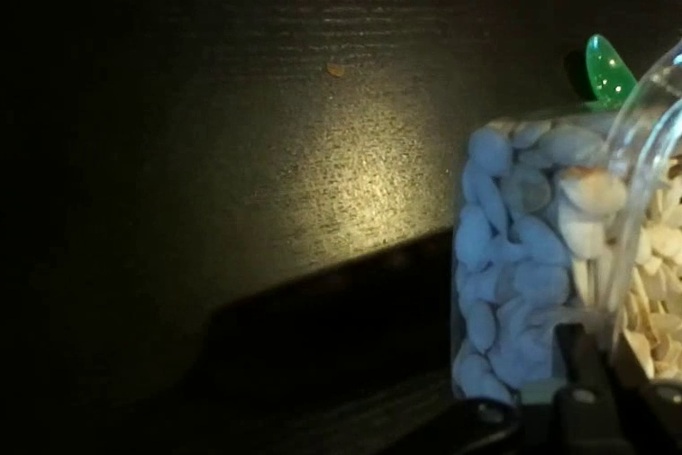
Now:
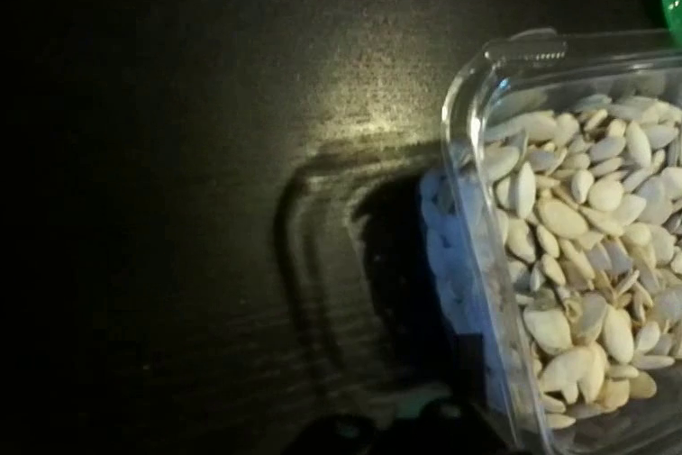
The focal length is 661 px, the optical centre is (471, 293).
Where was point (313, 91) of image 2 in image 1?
[288, 212]
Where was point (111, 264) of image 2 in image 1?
[130, 387]
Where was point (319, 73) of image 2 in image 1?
[291, 196]
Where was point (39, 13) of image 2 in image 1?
[53, 187]
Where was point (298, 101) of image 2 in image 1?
[276, 223]
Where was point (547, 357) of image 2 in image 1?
hidden
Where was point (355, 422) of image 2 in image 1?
on the gripper
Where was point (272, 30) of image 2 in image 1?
[248, 167]
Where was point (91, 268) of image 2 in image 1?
[114, 392]
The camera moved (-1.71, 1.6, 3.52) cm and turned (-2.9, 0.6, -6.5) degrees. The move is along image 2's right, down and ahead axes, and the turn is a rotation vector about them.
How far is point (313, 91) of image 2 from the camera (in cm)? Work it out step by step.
In image 1: (288, 212)
Lens distortion: small
Corrected for the turn = (288, 212) rotated by (2.9, -0.6, 6.5) degrees = (291, 157)
Parallax in y = 157 - 91 = 66 px
Pixels from centre = 157 - 293 = -136 px
Depth = (focal length * move down - pixels from centre * move ahead) / parallax = (661 * 1.6 - (-136) * 3.52) / 66 = (1057.6 - (-478.72)) / 66 = 1536.32 / 66 = 23.3 cm
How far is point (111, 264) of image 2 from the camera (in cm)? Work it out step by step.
In image 1: (130, 387)
Lens distortion: small
Corrected for the turn = (130, 387) rotated by (2.9, -0.6, 6.5) degrees = (116, 314)
Parallax in y = 314 - 264 = 50 px
Pixels from centre = 314 - 293 = 21 px
Depth = (focal length * move down - pixels from centre * move ahead) / parallax = (661 * 1.6 - 21 * 3.52) / 50 = (1057.6 - 73.92) / 50 = 983.68 / 50 = 19.7 cm
